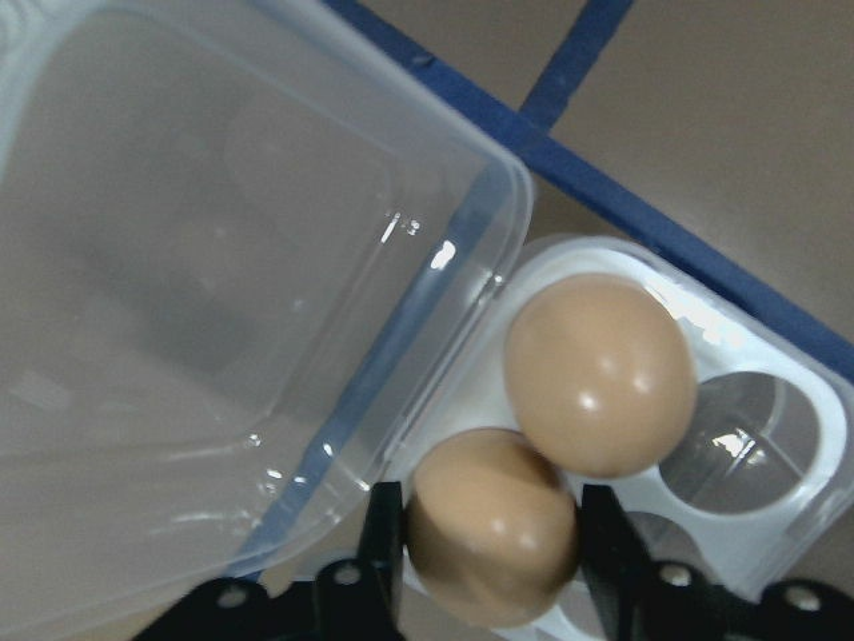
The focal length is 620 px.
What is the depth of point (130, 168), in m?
0.164
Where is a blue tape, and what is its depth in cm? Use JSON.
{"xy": [597, 23], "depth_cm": 15.6}
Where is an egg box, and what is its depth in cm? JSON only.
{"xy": [262, 290], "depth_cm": 17.4}
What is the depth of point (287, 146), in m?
0.164
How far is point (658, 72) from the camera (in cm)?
15.9
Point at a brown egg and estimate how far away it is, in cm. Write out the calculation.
Pixel: (490, 510)
Edges: (408, 528), (575, 528)
Size in the image = 575 - 408 = 167 px
True size ≈ 3.6 cm
Distance = focal length · true size / size in the image = 620 · 3.6 / 167 = 13.4 cm
